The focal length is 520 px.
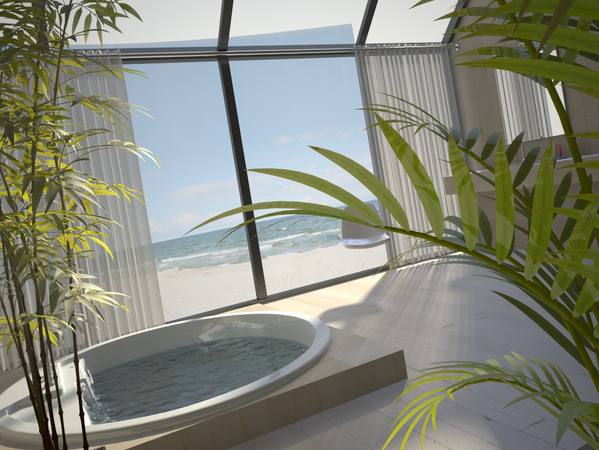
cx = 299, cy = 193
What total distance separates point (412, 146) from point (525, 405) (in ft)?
11.1

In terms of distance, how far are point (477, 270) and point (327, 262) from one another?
11177 millimetres

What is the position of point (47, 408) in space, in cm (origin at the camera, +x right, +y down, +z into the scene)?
(-107, 90, 219)

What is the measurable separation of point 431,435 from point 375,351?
57 centimetres

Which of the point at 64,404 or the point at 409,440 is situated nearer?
the point at 409,440

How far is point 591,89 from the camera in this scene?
0.33 meters

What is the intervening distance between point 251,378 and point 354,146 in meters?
13.3

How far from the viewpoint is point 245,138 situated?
1487 centimetres

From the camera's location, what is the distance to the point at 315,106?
15285 millimetres

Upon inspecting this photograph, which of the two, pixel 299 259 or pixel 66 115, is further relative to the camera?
pixel 299 259

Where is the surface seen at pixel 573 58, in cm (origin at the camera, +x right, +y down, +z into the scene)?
(31, -15, 58)

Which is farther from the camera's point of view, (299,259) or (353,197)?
(299,259)

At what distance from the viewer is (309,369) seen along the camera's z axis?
7.13 ft

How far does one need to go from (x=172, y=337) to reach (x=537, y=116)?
3.56 metres

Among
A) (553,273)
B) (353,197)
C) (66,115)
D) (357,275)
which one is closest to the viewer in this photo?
(353,197)

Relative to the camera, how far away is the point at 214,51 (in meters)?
4.12

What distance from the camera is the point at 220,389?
2.41 meters

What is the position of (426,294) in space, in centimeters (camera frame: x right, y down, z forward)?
(90, 71, 367)

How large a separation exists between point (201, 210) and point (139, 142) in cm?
249

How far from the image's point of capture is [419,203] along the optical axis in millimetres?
4927

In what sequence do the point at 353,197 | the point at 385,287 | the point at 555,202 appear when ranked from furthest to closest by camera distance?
the point at 385,287
the point at 555,202
the point at 353,197

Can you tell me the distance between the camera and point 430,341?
8.70ft

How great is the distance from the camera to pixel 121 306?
1441 millimetres
